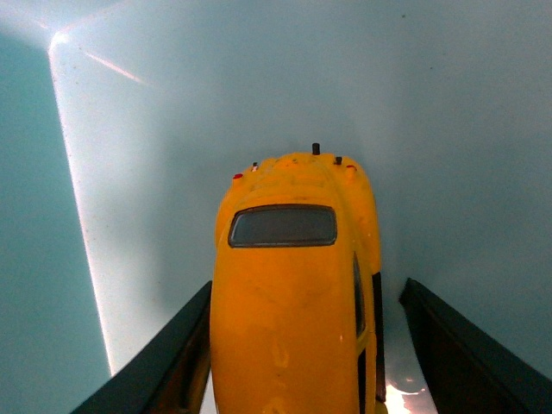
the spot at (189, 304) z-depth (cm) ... 8.4
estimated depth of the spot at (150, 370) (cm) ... 6.5
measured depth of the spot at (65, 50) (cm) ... 13.5
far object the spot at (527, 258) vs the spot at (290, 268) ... spot at (527, 258)
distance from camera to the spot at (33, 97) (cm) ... 12.9
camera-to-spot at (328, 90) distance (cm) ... 10.9
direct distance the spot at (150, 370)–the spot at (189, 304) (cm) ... 2.0
